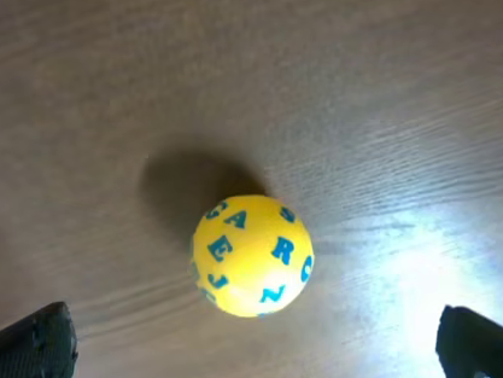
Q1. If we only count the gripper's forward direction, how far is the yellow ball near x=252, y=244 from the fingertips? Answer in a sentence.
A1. Measured along the approach axis, the fingertips are short of the yellow ball near x=252, y=244 by 3.4 inches.

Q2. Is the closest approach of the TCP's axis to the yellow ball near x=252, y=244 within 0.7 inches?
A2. No.

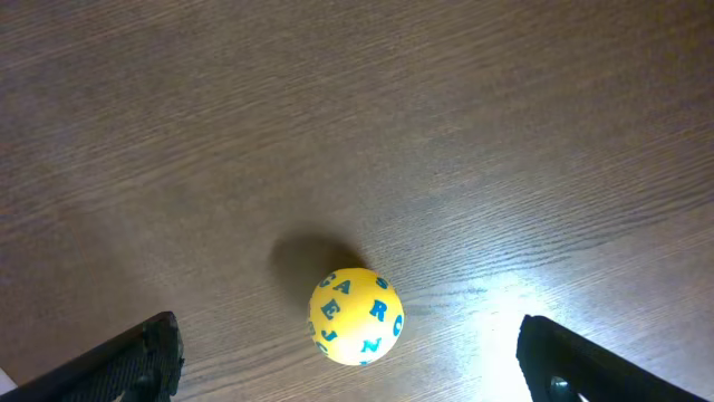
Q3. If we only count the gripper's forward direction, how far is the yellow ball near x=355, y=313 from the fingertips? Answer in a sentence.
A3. Measured along the approach axis, the fingertips are short of the yellow ball near x=355, y=313 by 4.1 inches.

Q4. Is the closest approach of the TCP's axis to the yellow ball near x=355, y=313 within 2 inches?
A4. No.

